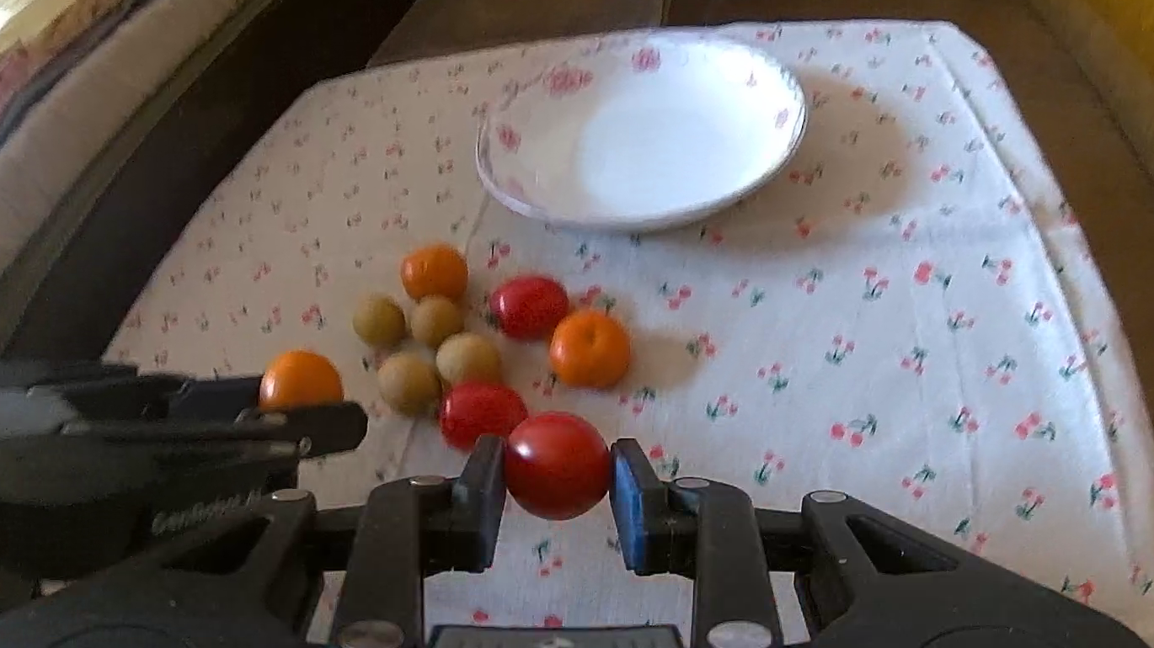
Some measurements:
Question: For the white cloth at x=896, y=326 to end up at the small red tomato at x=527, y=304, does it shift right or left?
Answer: Left.

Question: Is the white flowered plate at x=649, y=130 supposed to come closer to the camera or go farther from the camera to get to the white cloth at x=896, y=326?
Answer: Closer.

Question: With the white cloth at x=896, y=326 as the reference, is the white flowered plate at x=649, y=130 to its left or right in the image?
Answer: Left.

